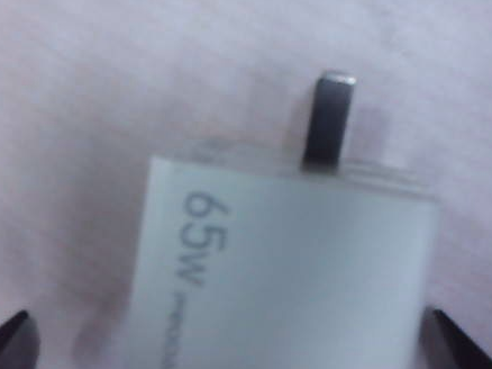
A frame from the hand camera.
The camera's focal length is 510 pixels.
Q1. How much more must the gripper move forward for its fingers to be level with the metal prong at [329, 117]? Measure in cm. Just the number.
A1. 1.8

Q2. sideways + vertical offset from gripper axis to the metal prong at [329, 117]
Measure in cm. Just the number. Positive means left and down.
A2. [-1.8, -3.3]

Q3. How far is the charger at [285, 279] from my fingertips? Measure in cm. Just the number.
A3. 3.4

